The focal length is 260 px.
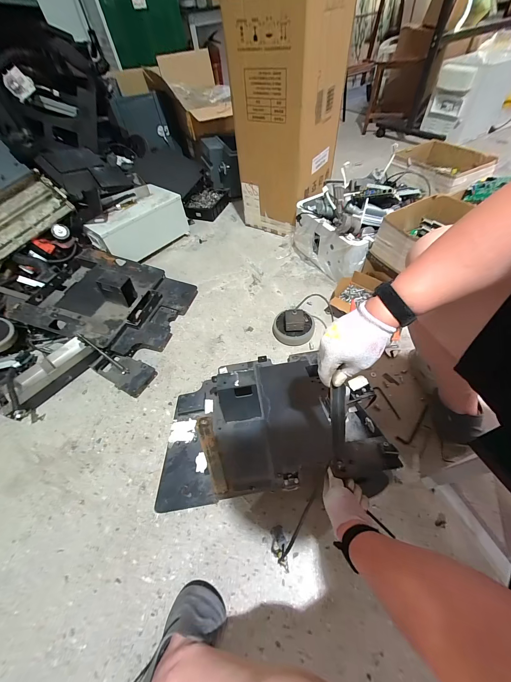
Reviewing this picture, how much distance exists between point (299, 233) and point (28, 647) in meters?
1.44

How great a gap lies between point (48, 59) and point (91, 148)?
309 mm

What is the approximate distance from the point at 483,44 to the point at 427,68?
31.4 cm

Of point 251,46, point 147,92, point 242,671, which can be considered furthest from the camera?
point 147,92

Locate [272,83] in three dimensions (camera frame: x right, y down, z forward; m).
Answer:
(0.054, -0.838, 0.834)

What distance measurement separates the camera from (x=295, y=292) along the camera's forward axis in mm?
1061

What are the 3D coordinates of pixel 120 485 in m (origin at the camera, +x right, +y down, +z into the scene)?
(-0.365, 0.392, 0.692)

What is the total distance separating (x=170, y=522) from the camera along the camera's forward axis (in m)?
0.63

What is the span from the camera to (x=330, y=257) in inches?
40.74

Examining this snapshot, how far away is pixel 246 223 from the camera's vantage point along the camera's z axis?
4.413 feet

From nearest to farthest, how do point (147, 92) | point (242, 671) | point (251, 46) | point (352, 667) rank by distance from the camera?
point (242, 671), point (352, 667), point (251, 46), point (147, 92)

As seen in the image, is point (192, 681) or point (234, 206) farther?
point (234, 206)

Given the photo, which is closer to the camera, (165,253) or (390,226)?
(390,226)

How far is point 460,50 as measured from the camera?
1561 mm

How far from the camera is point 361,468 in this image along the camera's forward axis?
0.51 metres

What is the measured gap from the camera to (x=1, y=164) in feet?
3.35

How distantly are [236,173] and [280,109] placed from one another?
56.0 centimetres

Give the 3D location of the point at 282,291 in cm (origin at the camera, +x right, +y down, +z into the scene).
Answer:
(11.5, -20.7, 107.4)

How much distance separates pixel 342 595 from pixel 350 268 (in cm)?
92.9

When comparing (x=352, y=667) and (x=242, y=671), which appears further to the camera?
(x=352, y=667)

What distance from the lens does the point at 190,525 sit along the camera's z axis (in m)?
0.62

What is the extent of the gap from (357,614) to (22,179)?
69.49 inches

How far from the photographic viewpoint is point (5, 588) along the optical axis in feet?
1.93
